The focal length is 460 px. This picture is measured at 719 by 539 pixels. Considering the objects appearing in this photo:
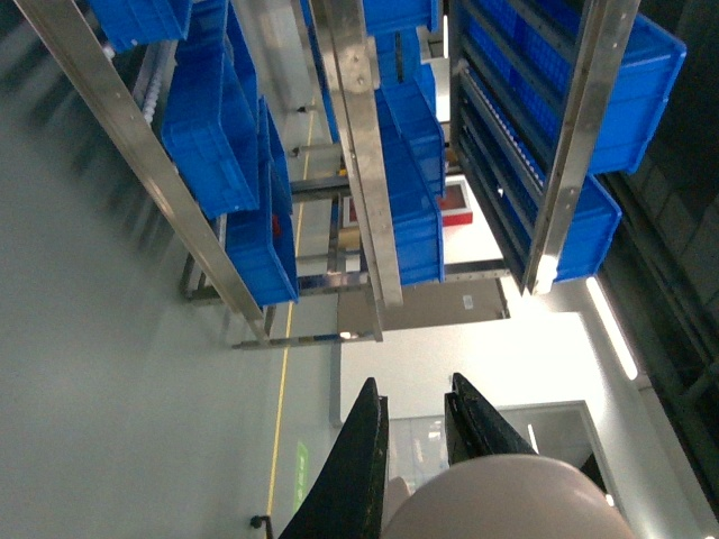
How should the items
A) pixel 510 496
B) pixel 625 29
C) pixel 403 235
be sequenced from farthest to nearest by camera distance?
pixel 403 235 > pixel 625 29 > pixel 510 496

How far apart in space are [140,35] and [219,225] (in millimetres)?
584

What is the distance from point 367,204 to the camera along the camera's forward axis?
1.275 meters

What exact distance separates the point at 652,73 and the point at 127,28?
118.4cm

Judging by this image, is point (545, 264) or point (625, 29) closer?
point (625, 29)

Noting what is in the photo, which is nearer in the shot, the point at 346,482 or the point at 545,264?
the point at 346,482

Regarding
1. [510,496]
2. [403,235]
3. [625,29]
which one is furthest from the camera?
[403,235]

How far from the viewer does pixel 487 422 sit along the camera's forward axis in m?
0.084

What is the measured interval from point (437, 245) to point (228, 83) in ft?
2.806

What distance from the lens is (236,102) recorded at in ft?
4.931

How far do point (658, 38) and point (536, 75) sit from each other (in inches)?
12.67

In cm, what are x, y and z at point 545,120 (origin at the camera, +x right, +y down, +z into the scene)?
(51.9, -47.5, 132.9)

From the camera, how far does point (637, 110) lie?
1102mm

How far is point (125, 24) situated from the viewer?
0.974m

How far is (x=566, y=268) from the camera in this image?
1597mm

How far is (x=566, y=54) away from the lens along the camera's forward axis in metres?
1.069

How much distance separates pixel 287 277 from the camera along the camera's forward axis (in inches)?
64.37

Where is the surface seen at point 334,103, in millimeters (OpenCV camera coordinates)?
(-83, -401, 1017)

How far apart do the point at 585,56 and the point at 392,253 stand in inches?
29.41

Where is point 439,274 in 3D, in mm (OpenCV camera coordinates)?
(246, -20, 1603)

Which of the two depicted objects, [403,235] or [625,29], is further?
[403,235]

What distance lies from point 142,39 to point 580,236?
133.4cm

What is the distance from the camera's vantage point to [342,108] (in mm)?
1031
